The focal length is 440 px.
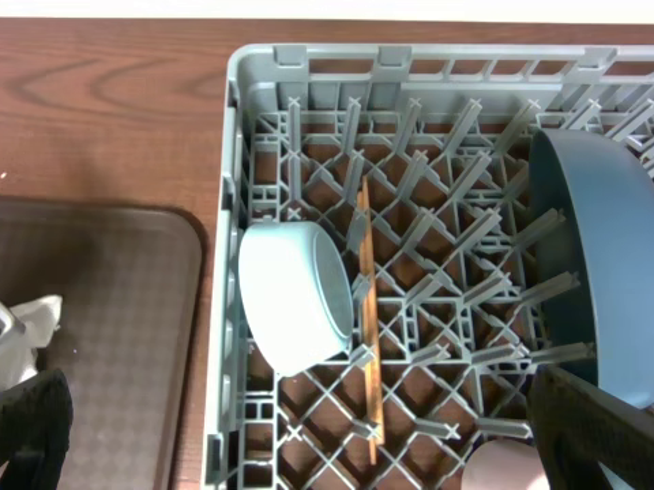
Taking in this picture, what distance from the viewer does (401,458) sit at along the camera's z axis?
365 millimetres

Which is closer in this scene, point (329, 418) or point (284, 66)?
point (329, 418)

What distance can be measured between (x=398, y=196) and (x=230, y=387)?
237 mm

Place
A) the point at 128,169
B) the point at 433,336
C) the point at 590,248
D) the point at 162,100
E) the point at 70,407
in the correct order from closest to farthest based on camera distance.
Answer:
the point at 70,407, the point at 590,248, the point at 433,336, the point at 128,169, the point at 162,100

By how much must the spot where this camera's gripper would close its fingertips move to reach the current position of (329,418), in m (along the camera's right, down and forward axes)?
(0.007, 0.114, 0.284)

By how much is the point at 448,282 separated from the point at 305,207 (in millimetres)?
151

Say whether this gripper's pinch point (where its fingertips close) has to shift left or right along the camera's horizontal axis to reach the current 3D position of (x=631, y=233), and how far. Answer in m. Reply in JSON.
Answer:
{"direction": "right", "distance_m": 0.162}

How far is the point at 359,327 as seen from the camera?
396 millimetres

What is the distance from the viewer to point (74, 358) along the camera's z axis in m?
0.38

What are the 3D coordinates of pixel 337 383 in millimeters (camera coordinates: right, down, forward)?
(8, 118, 380)

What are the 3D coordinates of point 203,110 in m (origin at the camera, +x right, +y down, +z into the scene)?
(-0.137, -0.149, 0.483)

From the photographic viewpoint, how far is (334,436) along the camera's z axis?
375 millimetres

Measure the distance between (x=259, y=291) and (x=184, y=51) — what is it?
361mm

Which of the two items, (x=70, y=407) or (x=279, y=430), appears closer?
(x=70, y=407)

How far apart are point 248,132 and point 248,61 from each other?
70 millimetres

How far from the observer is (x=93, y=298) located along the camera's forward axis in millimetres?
403

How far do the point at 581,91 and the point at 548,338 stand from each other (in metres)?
0.25

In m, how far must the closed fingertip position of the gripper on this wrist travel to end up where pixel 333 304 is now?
0.22

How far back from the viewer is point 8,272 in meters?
0.41

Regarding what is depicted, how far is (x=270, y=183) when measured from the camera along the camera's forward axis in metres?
0.45

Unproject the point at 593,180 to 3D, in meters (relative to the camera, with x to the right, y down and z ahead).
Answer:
(0.145, -0.035, 0.248)

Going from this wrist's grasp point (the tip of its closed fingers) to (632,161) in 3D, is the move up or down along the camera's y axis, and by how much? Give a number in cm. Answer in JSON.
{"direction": "up", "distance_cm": 8.3}

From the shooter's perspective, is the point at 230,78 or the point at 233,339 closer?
the point at 233,339

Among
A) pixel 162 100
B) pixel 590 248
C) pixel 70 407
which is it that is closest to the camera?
pixel 70 407

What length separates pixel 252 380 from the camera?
38.1cm

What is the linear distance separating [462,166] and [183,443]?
0.37 m

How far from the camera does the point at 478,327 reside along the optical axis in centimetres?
40.6
